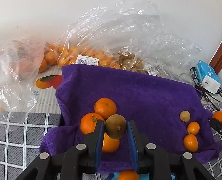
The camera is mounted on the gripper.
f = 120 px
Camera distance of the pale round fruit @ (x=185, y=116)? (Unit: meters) 0.242m.
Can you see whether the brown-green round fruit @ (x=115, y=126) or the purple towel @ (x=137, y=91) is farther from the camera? The purple towel.
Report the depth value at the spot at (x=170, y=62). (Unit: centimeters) 36.9cm.
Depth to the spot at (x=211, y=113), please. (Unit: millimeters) 232mm.
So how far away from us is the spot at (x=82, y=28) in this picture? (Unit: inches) 11.2in.
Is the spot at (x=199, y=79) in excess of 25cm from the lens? Yes.
